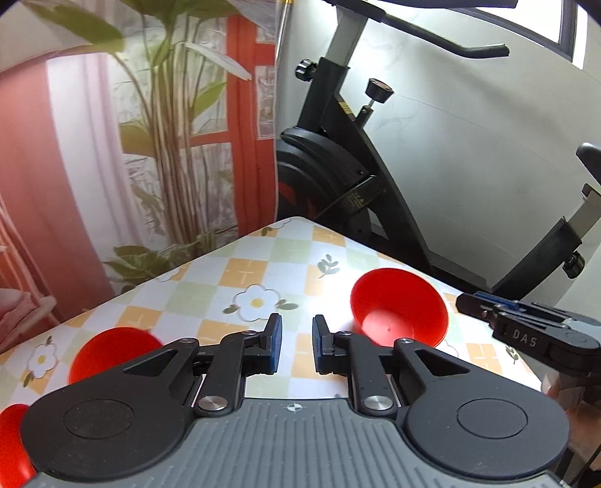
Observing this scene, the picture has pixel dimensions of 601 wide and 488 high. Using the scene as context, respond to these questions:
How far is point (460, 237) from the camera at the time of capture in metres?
0.80

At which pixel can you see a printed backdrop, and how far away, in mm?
(123, 150), 351 mm

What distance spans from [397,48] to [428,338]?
77.9cm

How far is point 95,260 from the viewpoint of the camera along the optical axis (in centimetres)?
39.7

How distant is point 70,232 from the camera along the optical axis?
341 millimetres

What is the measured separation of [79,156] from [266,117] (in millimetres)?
356

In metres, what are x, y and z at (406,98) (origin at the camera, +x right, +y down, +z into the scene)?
(0.329, -0.456, 0.688)

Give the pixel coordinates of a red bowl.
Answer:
(10, 442)

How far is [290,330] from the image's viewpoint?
0.32 meters

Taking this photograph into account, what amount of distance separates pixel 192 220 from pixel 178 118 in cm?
20.1

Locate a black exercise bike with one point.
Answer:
(337, 168)

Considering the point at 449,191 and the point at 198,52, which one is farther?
the point at 449,191

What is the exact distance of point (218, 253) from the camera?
0.42 meters

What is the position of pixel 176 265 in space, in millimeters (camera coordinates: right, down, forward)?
(-234, 24, 524)

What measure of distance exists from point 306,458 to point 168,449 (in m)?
0.03

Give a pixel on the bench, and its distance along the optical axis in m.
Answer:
[240,271], 0.390 m

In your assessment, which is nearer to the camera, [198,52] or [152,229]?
[198,52]

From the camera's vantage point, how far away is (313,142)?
61.6 cm

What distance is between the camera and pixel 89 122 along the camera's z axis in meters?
0.28

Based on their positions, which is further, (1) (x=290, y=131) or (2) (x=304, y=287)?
(1) (x=290, y=131)

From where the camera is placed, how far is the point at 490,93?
0.52 meters
